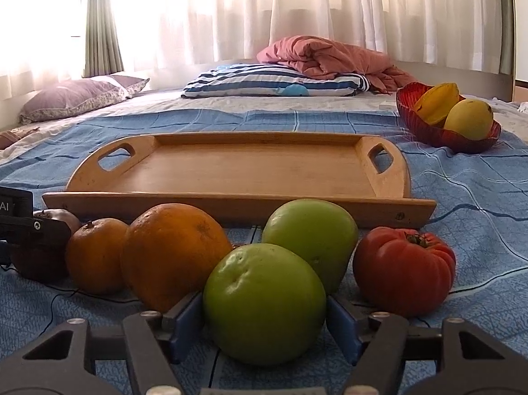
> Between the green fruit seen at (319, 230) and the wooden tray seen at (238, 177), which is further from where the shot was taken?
wooden tray
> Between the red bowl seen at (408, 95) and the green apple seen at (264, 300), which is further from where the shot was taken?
red bowl
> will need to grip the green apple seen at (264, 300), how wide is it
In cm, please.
4.8
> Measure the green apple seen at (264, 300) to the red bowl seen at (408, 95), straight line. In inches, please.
24.3
